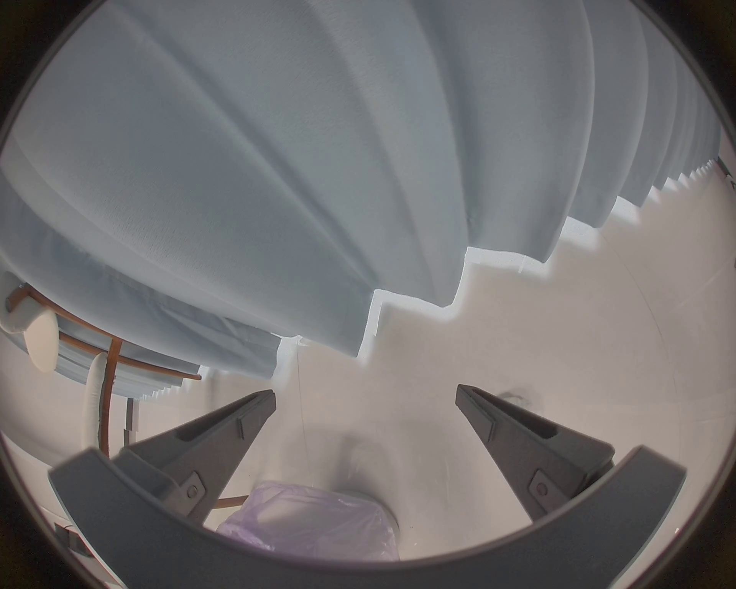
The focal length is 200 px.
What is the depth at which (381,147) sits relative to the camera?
0.133 m

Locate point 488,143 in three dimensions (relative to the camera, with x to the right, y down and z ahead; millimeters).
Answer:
(138, -171, 167)

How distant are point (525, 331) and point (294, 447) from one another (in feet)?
1.789

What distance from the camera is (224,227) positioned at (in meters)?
0.144

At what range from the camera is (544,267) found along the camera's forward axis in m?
0.306

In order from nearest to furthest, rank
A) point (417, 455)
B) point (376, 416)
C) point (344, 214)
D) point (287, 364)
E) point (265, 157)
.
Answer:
point (265, 157), point (344, 214), point (417, 455), point (376, 416), point (287, 364)

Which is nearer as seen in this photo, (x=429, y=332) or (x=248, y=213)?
(x=248, y=213)

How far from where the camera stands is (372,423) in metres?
0.346

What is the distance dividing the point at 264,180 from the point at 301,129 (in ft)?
0.199

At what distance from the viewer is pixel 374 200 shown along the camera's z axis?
19.9 cm

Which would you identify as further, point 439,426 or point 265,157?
point 439,426

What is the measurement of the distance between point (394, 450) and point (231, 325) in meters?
0.394

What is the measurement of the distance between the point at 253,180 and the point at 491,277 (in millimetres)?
410

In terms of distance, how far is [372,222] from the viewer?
23.5 centimetres

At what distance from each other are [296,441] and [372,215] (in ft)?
1.617

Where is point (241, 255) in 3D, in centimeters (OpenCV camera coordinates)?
(-11.8, -3.8, 16.6)

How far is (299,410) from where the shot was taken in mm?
415

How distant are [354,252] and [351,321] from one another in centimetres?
12.4

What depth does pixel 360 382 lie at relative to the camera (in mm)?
389

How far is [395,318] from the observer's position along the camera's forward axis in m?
0.410

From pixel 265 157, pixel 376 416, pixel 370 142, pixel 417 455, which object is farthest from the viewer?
pixel 376 416

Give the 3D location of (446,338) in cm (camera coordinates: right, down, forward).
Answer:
(14.8, 8.1, 35.2)

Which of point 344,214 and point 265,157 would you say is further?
point 344,214
